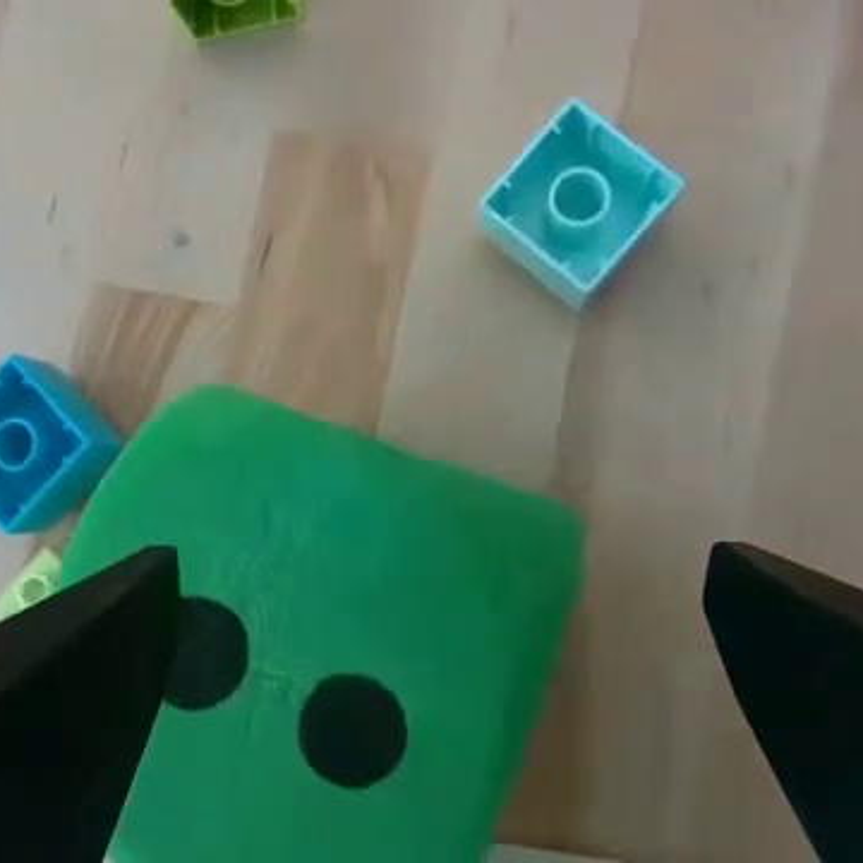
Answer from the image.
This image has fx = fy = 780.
The gripper tips — how far from the green die at <382, 574>?
=> about 1.0 centimeters
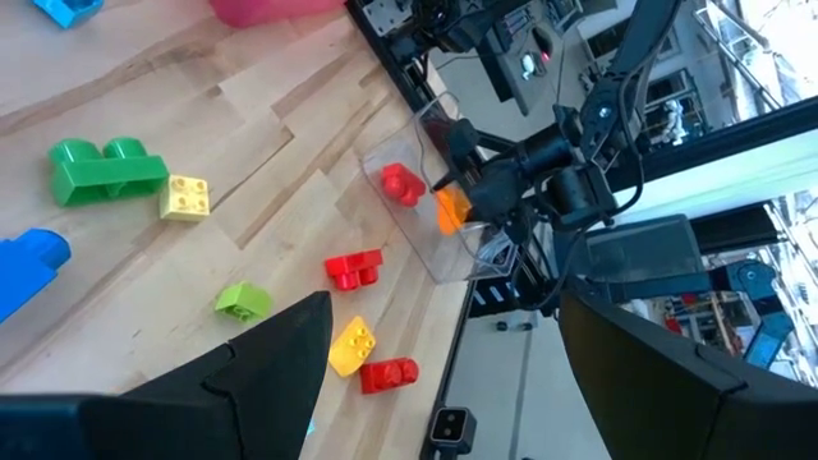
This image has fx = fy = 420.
The gripper tips — how far from the blue brick at <35, 254>?
=> about 26.6 centimeters
